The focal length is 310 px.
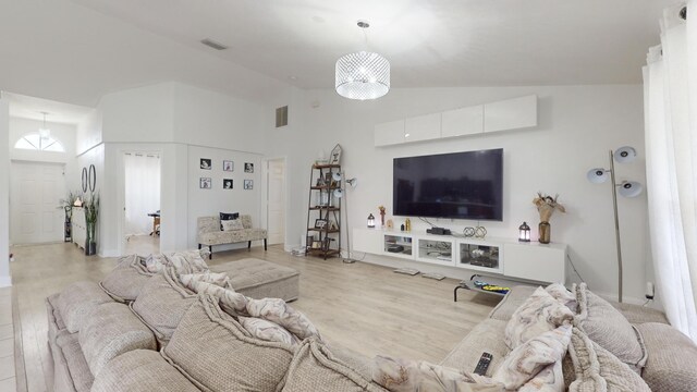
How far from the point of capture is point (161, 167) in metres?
5.86

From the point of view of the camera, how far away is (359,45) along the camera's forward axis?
359 cm

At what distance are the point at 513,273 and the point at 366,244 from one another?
220 cm

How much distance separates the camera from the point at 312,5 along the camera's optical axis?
9.55 ft

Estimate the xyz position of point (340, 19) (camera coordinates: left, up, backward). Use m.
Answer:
(0.08, 1.73, -3.04)

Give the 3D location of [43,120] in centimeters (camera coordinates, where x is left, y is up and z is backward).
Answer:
(731, 181, -746)

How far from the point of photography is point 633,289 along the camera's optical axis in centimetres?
331

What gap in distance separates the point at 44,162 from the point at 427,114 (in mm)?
9017

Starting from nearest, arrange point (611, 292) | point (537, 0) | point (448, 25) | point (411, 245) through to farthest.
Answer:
point (537, 0) < point (448, 25) < point (611, 292) < point (411, 245)

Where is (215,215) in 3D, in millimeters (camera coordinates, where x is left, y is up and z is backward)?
(2778, -397, -6492)

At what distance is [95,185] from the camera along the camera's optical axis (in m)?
6.30

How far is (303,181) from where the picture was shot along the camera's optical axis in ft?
21.8

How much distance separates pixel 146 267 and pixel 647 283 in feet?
15.2

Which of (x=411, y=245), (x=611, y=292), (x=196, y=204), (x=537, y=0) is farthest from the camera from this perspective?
(x=196, y=204)

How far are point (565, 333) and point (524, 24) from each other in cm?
237

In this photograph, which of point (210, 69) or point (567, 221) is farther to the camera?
point (210, 69)

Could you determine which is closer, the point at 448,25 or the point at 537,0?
the point at 537,0

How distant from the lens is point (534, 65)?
3.22m

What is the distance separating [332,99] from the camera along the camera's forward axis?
6090 millimetres

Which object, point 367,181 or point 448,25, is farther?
point 367,181

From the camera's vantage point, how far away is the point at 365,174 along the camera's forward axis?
5566mm

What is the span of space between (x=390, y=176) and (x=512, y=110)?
203 cm

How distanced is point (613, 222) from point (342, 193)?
3933 millimetres
